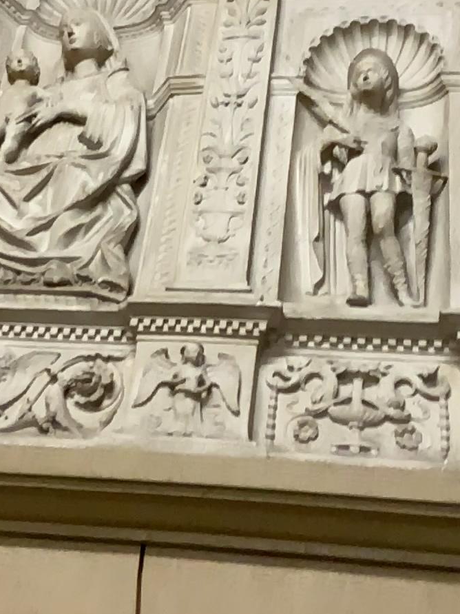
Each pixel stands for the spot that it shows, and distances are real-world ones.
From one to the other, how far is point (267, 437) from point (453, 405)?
31 cm

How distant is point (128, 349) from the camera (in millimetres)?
2008

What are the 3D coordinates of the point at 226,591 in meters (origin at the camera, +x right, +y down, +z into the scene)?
(-0.01, 0.43, 1.73)

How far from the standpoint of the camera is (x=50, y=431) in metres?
1.94

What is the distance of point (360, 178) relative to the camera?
2194 mm

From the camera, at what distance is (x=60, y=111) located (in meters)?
2.39

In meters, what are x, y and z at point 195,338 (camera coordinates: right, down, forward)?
(-0.06, 0.06, 2.00)

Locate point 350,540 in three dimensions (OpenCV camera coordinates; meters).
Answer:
(0.18, 0.35, 1.72)

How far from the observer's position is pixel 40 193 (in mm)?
2256

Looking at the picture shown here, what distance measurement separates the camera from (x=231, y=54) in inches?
94.0

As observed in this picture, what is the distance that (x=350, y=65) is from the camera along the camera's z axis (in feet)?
7.76

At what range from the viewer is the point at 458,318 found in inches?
75.8

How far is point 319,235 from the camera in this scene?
2157 millimetres
